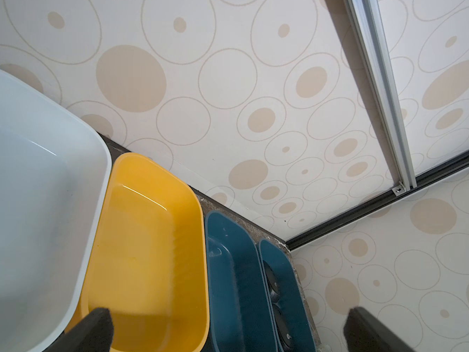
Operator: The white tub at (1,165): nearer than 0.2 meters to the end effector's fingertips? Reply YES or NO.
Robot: NO.
